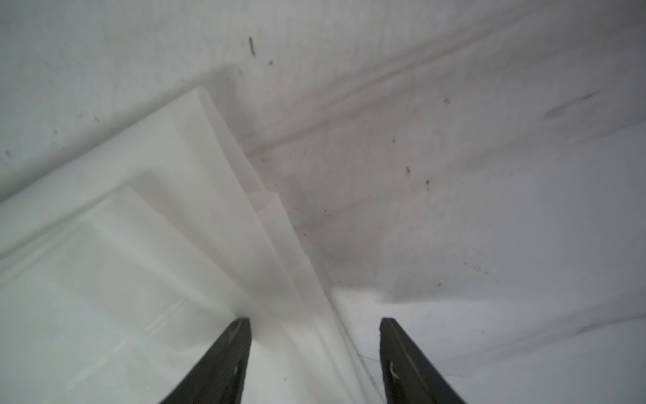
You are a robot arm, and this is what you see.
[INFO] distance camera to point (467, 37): 6.9 cm
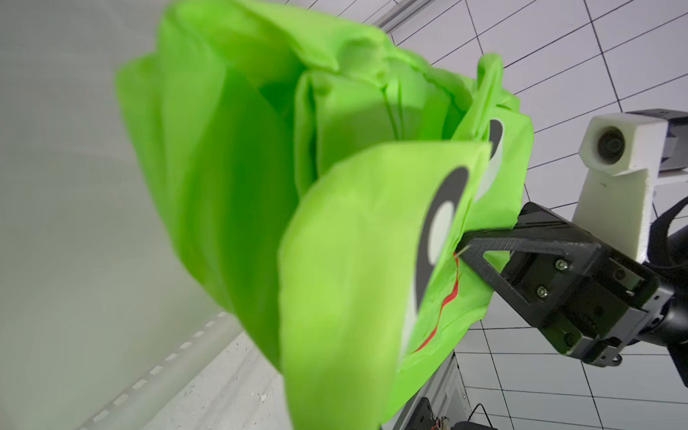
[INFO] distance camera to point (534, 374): 68.7 cm
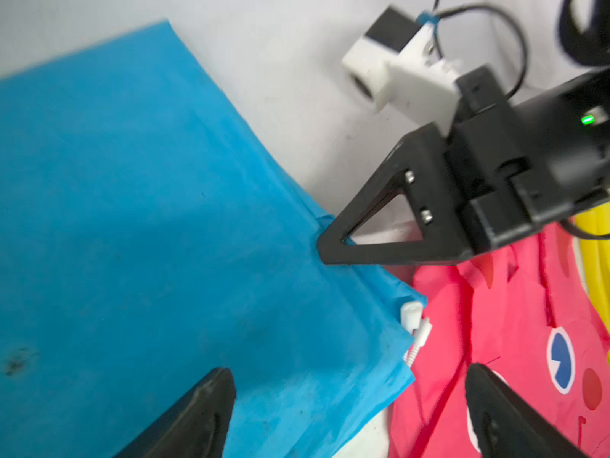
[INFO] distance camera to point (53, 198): 13.8 cm
